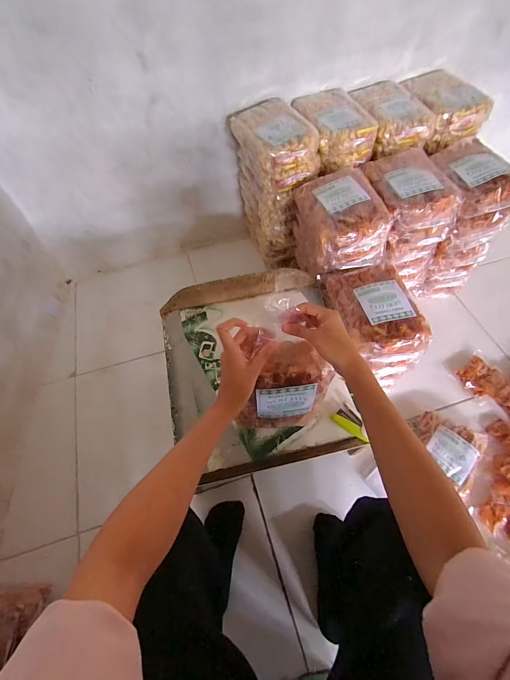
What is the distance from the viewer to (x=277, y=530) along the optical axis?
668mm

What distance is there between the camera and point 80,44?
657mm

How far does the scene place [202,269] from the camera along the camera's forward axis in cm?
105.5

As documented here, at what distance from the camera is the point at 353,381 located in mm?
388

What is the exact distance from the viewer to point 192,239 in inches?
42.82

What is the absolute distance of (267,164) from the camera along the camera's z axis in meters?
0.719

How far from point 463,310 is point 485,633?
93.6 cm

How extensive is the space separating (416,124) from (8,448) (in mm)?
1240

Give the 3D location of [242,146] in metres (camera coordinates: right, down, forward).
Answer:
(-0.032, -0.511, 0.807)

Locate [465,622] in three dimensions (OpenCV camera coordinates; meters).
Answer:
(0.152, 0.203, 0.220)

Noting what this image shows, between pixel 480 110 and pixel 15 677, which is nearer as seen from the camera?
pixel 15 677

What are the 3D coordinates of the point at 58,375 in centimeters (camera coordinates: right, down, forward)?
(-53.6, 9.6, 83.3)

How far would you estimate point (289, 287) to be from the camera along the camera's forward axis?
0.755 meters

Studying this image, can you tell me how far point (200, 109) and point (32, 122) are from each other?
40.3 cm

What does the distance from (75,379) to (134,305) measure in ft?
1.022

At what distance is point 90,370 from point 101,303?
0.256 meters

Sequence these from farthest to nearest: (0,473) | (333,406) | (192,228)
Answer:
(192,228) > (0,473) > (333,406)

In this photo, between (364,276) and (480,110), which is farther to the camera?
(480,110)

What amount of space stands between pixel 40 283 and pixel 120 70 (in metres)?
0.599

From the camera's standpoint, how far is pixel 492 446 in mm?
737

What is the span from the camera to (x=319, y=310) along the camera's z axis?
419mm

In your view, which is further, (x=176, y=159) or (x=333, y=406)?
(x=176, y=159)

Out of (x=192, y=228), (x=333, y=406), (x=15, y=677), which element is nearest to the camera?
(x=15, y=677)
